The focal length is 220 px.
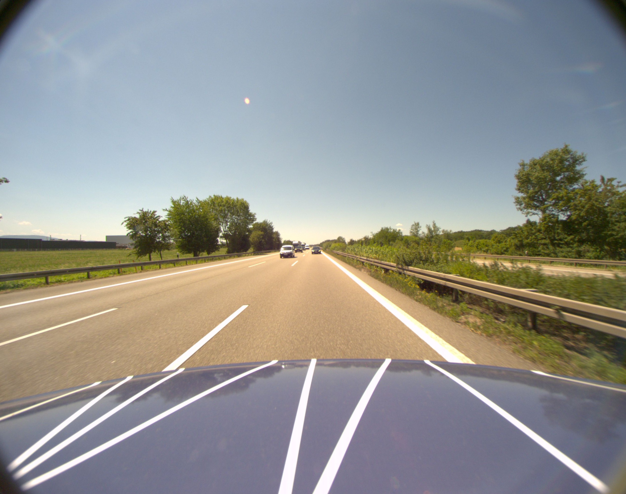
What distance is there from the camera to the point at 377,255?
12.0 m

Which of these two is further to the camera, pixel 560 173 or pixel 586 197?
pixel 560 173

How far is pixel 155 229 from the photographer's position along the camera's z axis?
89.0 feet

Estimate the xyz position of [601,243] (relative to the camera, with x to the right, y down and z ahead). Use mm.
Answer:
(25523, -498, 19513)

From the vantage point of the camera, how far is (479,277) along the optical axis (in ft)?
20.1

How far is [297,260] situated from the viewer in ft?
80.5

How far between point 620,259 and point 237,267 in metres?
32.1

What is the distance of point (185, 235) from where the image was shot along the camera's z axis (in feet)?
113

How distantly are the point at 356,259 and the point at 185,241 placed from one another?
26.5 meters

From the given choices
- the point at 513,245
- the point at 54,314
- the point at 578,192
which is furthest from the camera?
the point at 513,245

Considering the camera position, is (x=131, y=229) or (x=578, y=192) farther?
(x=131, y=229)

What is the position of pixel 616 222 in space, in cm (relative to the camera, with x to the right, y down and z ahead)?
(2599, -227, 1888)

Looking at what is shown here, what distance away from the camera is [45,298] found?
8.34m

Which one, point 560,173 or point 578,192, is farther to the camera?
point 560,173

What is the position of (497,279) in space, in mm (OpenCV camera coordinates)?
(4403, 725, 5275)

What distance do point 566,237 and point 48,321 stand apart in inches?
1403

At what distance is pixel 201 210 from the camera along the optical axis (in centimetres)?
3731

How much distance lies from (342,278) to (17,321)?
10316 mm

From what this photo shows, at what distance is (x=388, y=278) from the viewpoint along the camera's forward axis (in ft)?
35.6

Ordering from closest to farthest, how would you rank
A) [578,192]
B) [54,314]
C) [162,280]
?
[54,314], [162,280], [578,192]

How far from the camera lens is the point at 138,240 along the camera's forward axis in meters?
25.5

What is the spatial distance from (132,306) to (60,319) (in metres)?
1.43

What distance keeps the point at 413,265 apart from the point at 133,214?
3050 cm
